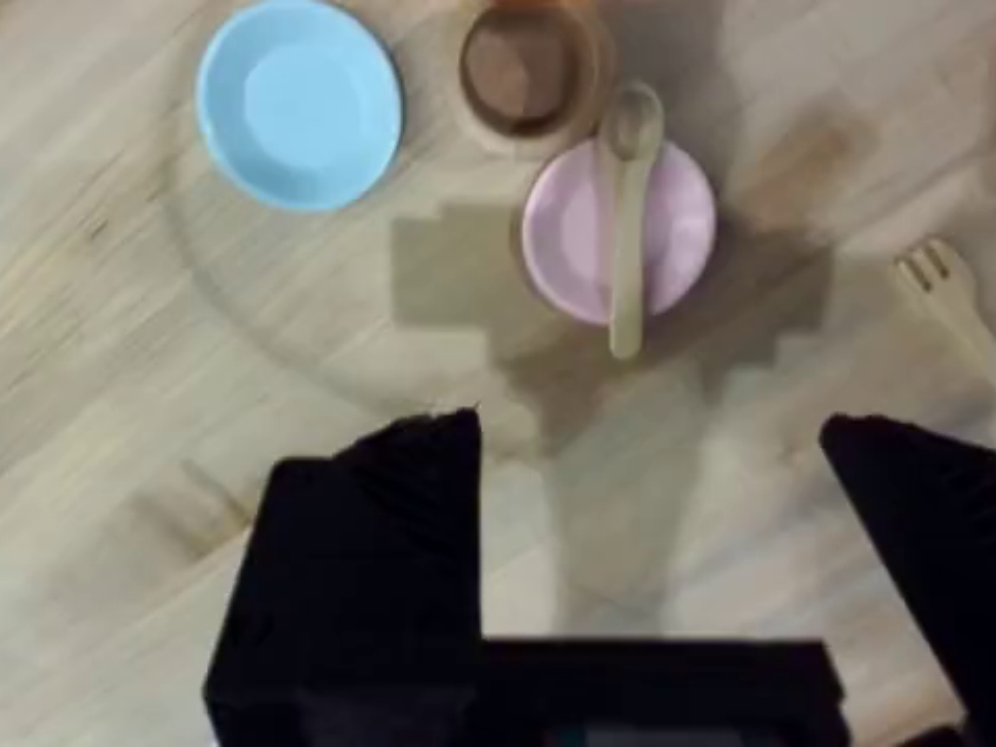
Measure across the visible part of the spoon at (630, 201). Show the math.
True size ≈ 11.0 cm
Edges: (630, 81), (630, 357)
Size in the image = 357 − 81 = 276 px
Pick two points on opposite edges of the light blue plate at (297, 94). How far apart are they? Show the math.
True size ≈ 7.9 cm
Edges: (198, 105), (401, 105)
Size in the image = 401 − 198 = 203 px
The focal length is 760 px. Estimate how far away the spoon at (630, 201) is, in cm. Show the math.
Depth = focal length × true size / size in the image = 760 × 11.0 / 276 = 30.3 cm
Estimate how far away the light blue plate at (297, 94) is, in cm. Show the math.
Depth = focal length × true size / size in the image = 760 × 7.9 / 203 = 29.6 cm
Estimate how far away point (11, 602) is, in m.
0.39
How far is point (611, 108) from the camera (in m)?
0.29
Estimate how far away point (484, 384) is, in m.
0.35
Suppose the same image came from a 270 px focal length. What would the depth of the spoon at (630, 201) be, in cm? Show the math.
Depth = focal length × true size / size in the image = 270 × 11.0 / 276 = 10.8 cm
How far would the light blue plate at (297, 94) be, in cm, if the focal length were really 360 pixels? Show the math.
Depth = focal length × true size / size in the image = 360 × 7.9 / 203 = 14.0 cm
